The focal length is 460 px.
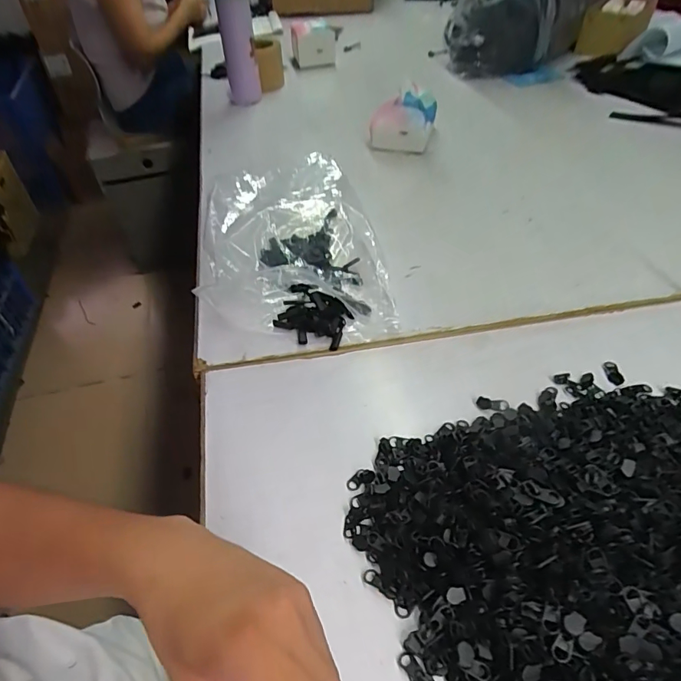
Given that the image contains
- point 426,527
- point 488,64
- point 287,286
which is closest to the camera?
point 426,527

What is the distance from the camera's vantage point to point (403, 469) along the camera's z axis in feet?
1.249

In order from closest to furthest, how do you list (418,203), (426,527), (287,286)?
(426,527) < (287,286) < (418,203)

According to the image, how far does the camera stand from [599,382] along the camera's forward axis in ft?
1.471

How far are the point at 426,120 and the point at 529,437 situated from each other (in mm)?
606

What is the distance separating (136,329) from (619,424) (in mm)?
1692

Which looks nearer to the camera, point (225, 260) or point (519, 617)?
point (519, 617)

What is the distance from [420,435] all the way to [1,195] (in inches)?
88.09

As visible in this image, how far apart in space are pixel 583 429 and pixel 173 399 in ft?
4.490

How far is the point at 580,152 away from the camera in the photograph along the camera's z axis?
80.7cm

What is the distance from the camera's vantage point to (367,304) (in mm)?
539

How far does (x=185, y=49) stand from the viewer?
1.503 meters

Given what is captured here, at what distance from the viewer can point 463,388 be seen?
444mm

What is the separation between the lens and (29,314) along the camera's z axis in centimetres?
172.5

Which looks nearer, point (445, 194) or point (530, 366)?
point (530, 366)

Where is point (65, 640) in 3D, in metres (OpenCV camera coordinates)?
(-0.234, 0.256, 0.356)

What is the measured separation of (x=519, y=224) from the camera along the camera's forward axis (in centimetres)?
64.9

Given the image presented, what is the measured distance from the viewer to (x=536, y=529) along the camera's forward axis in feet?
0.994

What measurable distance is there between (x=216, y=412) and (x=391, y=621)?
0.767 feet

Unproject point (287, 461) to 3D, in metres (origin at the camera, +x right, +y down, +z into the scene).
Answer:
(-0.047, 0.107, 0.396)

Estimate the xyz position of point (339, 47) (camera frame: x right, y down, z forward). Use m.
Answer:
(-0.008, -0.737, 1.240)

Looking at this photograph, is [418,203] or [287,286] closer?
[287,286]

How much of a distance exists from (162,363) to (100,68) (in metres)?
0.977
